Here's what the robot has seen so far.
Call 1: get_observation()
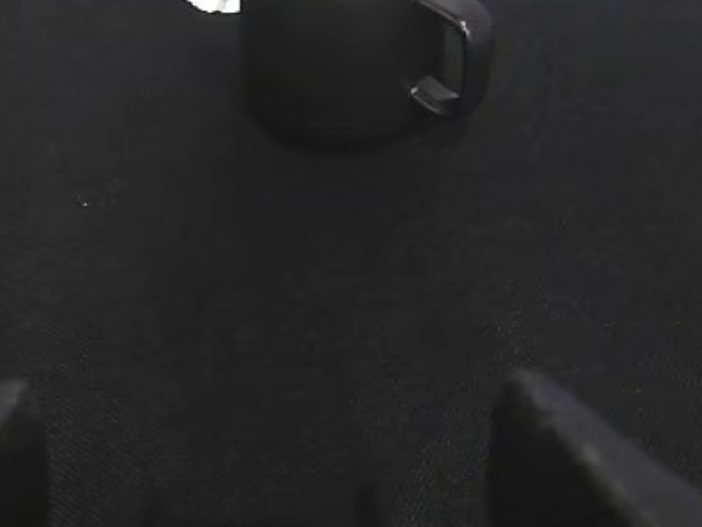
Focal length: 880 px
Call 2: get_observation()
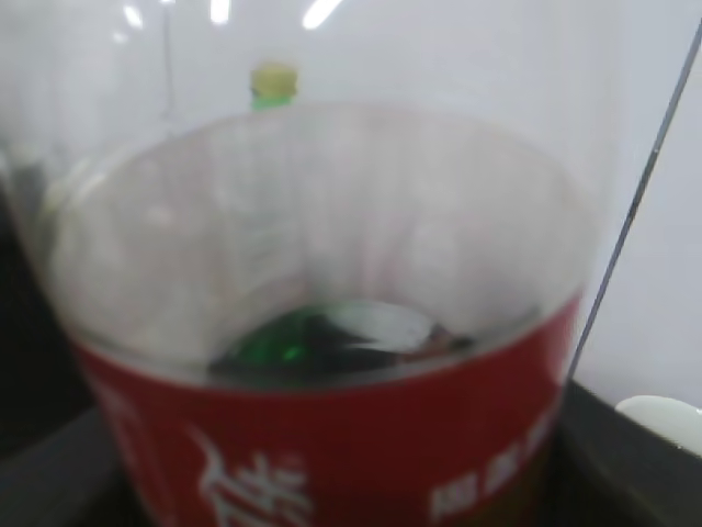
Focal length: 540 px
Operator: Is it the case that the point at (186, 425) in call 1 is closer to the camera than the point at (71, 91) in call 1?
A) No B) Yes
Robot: B
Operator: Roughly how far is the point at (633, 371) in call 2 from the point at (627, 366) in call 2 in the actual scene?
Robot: 0.5 cm
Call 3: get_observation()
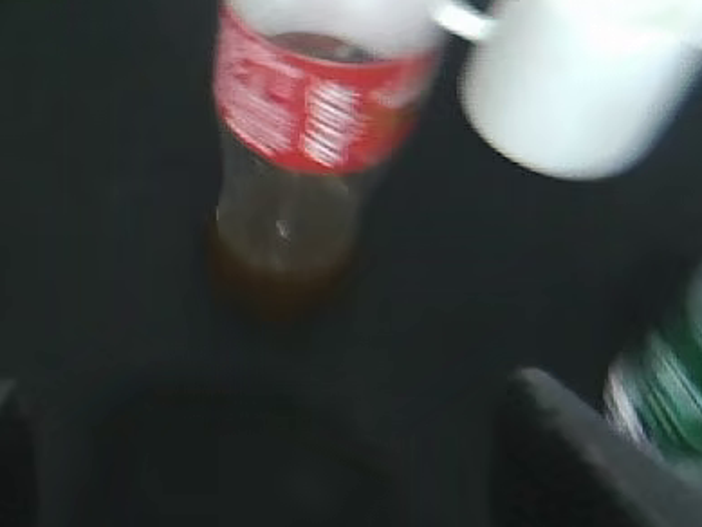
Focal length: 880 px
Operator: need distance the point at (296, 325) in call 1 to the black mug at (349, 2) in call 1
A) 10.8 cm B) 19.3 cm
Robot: A
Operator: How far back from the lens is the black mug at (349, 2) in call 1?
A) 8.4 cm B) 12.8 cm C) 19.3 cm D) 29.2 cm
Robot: D
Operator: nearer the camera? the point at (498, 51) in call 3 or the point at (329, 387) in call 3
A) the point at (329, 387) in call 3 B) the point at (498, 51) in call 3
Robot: A
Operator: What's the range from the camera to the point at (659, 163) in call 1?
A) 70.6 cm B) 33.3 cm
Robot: B
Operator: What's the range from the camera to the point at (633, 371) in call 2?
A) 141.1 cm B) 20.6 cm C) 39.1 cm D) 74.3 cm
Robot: C
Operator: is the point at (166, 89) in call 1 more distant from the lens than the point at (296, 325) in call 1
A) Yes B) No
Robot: A
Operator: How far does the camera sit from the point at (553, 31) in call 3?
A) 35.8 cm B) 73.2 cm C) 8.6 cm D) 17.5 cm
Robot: A
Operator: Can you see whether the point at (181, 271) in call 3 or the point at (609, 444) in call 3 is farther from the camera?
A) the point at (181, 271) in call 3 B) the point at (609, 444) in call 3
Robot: A
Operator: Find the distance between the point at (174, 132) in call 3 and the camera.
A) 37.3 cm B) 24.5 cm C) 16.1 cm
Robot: A
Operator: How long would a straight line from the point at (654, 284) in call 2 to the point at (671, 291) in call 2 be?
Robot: 1.2 cm
